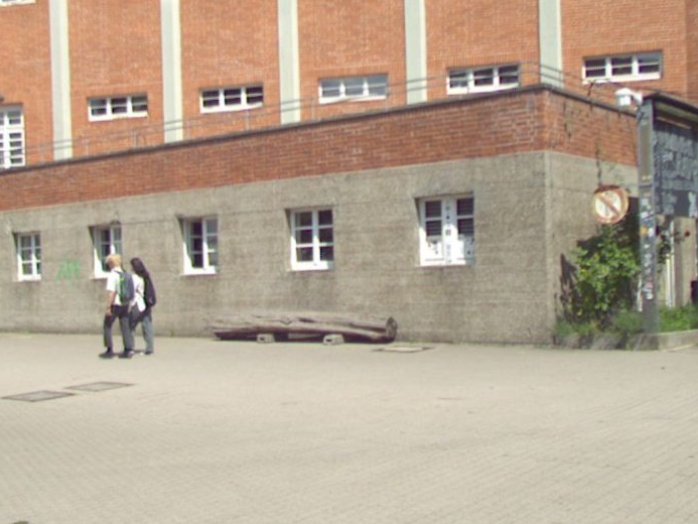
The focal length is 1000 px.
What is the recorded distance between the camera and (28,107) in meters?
27.4

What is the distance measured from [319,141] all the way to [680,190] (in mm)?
6397

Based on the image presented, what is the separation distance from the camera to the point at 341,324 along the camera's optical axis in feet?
59.8

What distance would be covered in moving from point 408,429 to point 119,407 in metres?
3.96

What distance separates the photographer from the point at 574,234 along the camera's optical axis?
686 inches

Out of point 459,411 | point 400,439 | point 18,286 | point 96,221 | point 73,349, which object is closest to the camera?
point 400,439

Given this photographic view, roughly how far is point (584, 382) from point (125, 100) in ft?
59.4

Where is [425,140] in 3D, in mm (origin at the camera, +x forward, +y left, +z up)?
(17823, -1308, 2058)

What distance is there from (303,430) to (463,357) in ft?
22.7

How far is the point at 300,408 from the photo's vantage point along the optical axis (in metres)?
10.9

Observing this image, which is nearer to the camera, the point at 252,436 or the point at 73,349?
the point at 252,436

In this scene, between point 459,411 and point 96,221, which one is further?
point 96,221

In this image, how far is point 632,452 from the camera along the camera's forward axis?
7.90 metres

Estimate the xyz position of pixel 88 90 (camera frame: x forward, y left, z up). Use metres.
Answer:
(27.16, 7.17, 4.59)

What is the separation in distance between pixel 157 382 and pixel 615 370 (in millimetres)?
6177

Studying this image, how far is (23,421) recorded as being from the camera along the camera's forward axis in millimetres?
10587

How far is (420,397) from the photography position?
11.5m

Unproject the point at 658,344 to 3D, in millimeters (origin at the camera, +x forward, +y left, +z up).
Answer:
(15687, -4632, -1218)

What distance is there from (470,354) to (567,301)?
6.41ft

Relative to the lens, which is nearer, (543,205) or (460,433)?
(460,433)

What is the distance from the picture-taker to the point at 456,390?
12.0 m

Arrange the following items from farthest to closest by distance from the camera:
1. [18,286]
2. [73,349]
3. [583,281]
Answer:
[18,286]
[73,349]
[583,281]

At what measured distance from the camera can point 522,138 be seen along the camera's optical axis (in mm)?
16749
